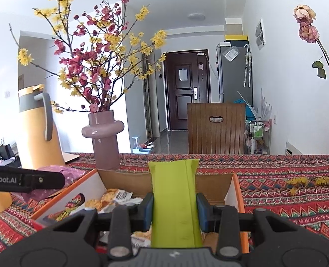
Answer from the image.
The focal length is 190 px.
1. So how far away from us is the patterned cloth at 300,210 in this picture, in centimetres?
Approximately 28.8 cm.
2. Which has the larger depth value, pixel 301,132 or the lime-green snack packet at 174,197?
Pixel 301,132, it's more distant.
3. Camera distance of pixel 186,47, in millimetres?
Depth: 4356 mm.
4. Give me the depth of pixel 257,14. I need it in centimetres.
Somewhere near 182.4 cm.
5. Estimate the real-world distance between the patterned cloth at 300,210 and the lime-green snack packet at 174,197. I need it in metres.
The distance is about 0.343 m.
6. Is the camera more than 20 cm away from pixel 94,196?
yes
